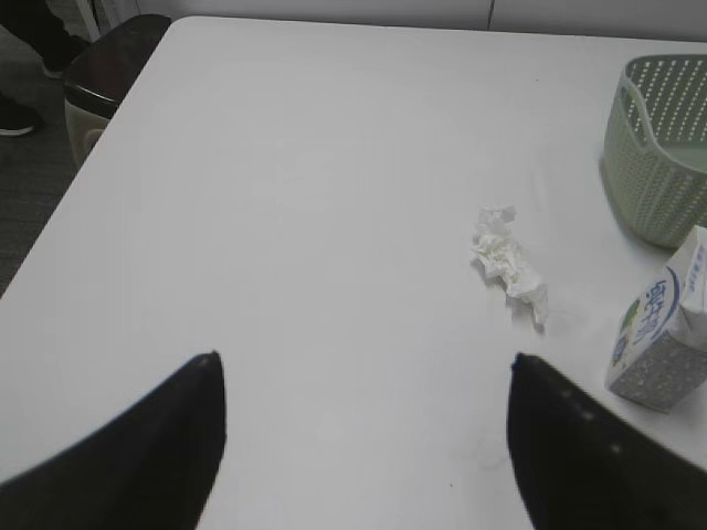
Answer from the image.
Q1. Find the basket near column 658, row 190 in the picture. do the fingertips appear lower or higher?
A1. lower

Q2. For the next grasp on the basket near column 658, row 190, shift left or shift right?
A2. right

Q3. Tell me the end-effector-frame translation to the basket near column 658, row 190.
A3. 21.4cm right; 2.6cm down; 28.5cm forward

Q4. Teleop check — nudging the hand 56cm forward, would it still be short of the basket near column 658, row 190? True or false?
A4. false

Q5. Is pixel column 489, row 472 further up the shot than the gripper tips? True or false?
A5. false

